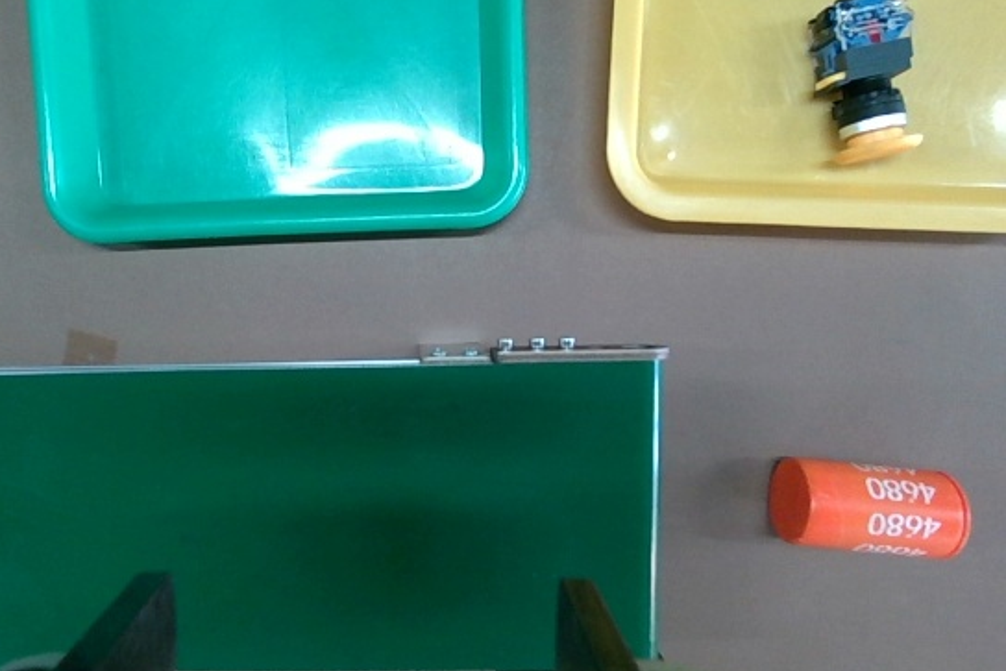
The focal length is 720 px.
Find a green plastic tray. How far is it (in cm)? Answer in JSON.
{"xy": [263, 65], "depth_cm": 38.6}
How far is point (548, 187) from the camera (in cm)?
38.7
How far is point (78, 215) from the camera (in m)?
0.377
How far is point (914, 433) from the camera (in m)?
0.396
